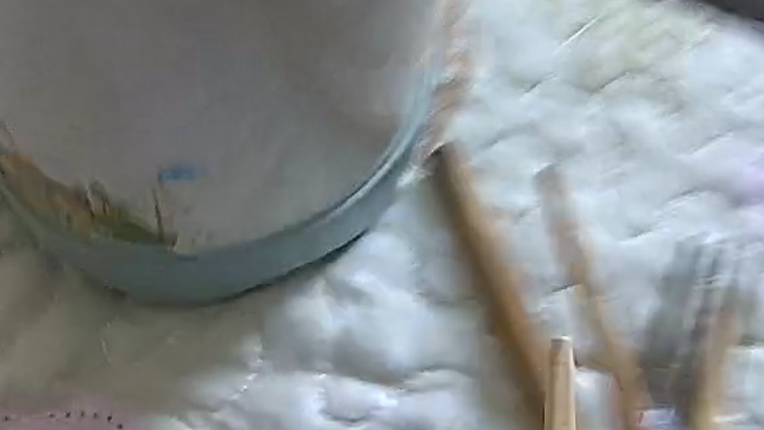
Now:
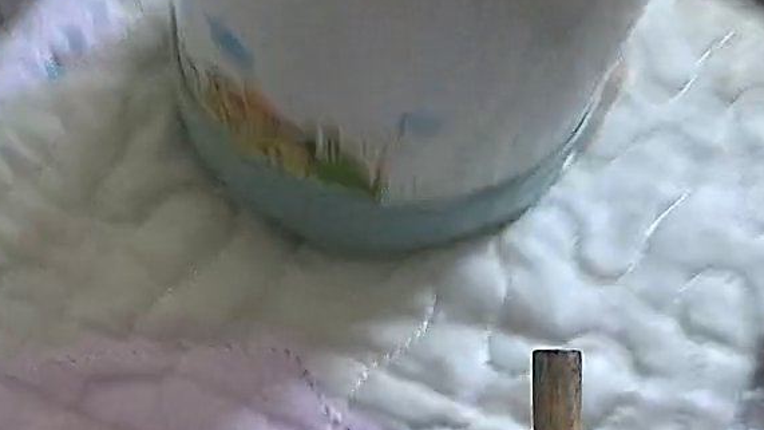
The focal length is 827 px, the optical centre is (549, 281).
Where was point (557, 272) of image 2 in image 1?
[395, 303]
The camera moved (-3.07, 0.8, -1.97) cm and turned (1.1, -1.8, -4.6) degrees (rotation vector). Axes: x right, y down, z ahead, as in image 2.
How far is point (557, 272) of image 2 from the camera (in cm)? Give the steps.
In image 1: (395, 303)
Lens distortion: small
With the camera's turn undone = (395, 303) rotated by (-1.1, 1.8, 4.6) degrees = (420, 307)
Disparity in x = 420 - 557 = -137 px
Pixels from centre = 420 - 549 = -129 px
Depth = (focal length * move right - pixels from centre * move ahead) / disparity = (827 * (-3.07) - (-129) * (-1.97)) / (-137) = (-2538.89 - 254.13) / (-137) = -2793.02 / (-137) = 20.4 cm
